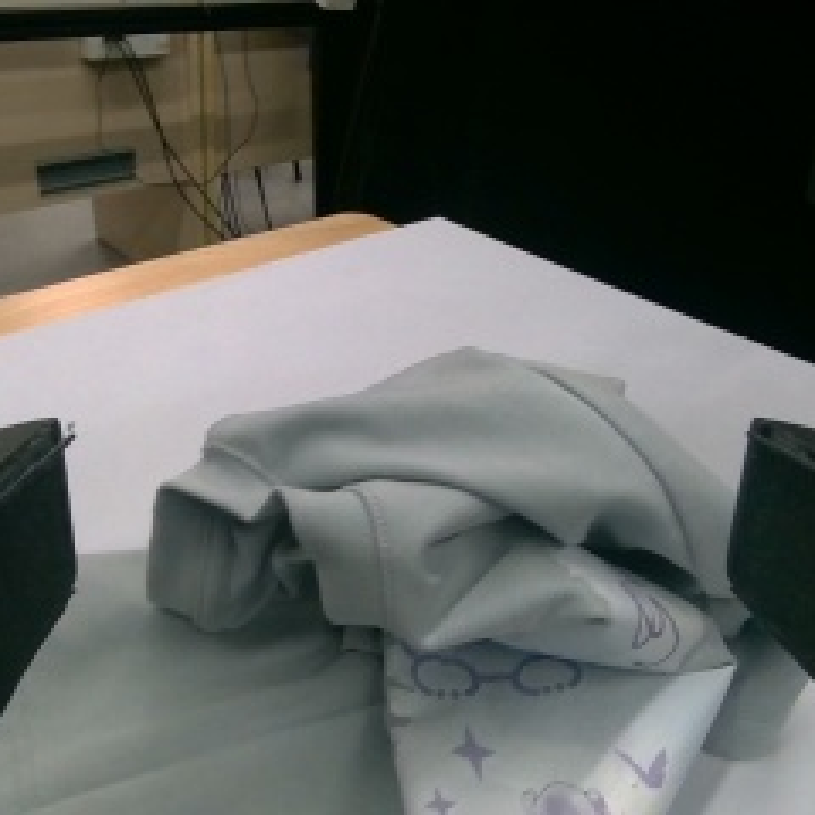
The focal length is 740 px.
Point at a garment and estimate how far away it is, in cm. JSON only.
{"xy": [466, 500], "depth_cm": 18.5}
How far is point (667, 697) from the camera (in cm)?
19.3
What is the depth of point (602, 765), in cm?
18.1
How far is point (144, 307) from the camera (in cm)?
48.0
